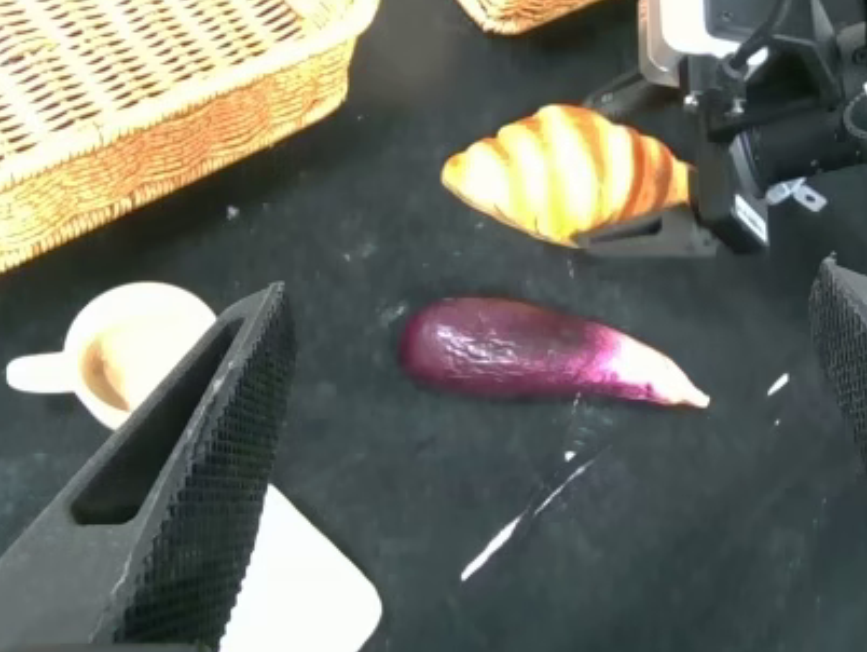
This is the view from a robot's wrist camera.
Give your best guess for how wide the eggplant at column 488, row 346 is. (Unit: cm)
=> I'd say 4.0 centimetres.
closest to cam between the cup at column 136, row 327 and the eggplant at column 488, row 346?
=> The cup is closer.
